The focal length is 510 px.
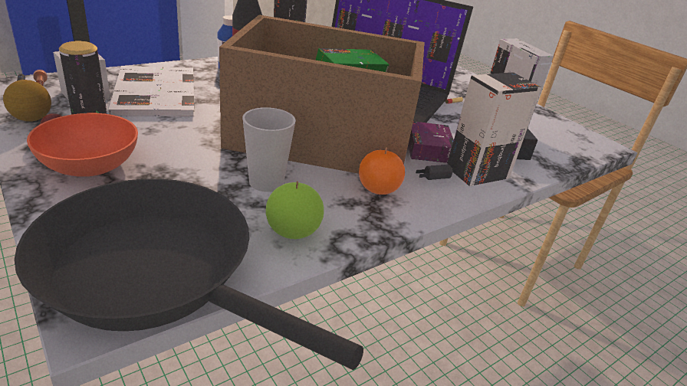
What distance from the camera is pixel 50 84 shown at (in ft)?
3.137

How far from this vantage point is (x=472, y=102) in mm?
789

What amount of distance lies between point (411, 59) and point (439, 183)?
0.235 metres

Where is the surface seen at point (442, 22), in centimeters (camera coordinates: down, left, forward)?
(-36.6, -21.1, 108.5)

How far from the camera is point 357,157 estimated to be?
804 millimetres

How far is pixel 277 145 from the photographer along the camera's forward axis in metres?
0.697

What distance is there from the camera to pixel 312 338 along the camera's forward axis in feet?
1.471

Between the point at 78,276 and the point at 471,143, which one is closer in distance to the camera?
the point at 78,276

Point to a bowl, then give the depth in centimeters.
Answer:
(83, 143), 77.5 centimeters

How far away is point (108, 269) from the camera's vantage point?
1.877 feet

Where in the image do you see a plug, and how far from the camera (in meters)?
(435, 171), 0.819 meters

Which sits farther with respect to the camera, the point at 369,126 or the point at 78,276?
the point at 369,126

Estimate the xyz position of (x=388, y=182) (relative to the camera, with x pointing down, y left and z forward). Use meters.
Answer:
(-0.015, -0.066, 0.739)

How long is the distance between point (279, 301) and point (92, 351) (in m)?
0.201

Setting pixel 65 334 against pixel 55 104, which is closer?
pixel 65 334

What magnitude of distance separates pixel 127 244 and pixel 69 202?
84 millimetres

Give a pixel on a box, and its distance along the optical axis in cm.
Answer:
(492,126), 77.3 cm

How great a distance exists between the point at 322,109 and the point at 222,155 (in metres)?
0.183

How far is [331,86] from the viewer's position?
748 millimetres

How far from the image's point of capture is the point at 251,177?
0.740m
